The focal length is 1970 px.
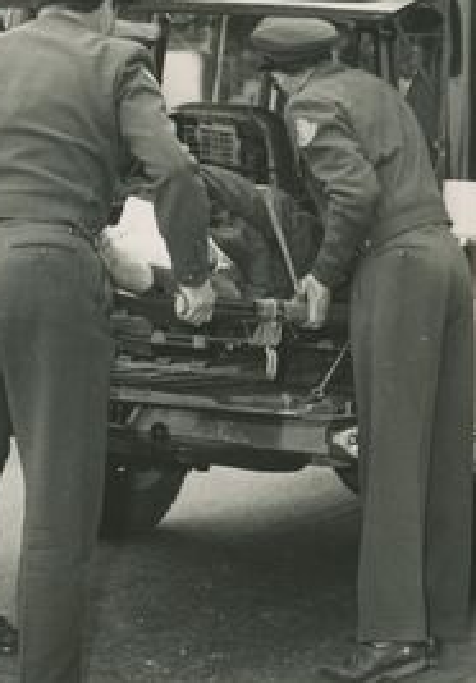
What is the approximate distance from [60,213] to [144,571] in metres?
2.41

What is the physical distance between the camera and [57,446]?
530cm

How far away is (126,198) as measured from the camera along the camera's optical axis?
6505mm

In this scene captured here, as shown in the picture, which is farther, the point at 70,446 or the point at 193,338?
the point at 193,338

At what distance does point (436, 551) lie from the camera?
5975mm

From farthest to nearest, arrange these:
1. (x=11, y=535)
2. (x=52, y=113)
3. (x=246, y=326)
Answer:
(x=11, y=535) → (x=246, y=326) → (x=52, y=113)

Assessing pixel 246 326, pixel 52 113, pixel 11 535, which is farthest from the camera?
pixel 11 535

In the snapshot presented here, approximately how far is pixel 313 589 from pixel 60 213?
2.36 metres

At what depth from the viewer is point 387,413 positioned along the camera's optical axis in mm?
5787

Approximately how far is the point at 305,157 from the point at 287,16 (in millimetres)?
534

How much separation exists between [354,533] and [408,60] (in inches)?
92.8

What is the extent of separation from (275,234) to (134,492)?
1.82 m

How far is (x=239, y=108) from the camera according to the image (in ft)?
21.7

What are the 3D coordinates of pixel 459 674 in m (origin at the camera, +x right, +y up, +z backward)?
(0.68, -1.01, -6.10)

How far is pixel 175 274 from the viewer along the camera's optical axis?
5.48 meters

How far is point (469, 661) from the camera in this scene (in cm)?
624

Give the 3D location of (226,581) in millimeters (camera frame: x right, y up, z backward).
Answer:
(-39, -863, -7235)

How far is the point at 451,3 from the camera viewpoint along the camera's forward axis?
243 inches

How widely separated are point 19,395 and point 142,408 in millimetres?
959

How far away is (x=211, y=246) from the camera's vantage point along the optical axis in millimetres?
6063

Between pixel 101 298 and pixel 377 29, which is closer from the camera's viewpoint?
pixel 101 298

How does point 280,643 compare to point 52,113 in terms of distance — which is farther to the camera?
point 280,643

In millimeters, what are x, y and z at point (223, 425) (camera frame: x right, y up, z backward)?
(-42, -255, -6070)
